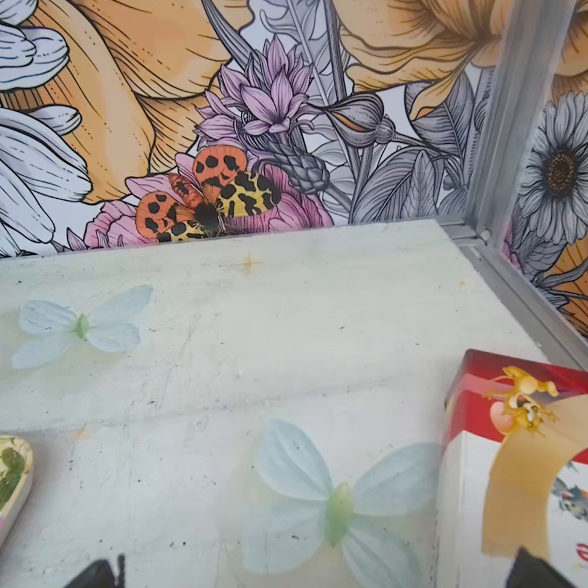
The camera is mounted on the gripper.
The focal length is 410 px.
Should a planner that only sees the left half of the picture be able to grasp the red carton @ [576, 468]? Answer in JSON.
Answer: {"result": "no"}
Could the gripper sweep through the whole right half of the photo and hit the part of the red carton @ [576, 468]? Answer in JSON.
Answer: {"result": "yes"}
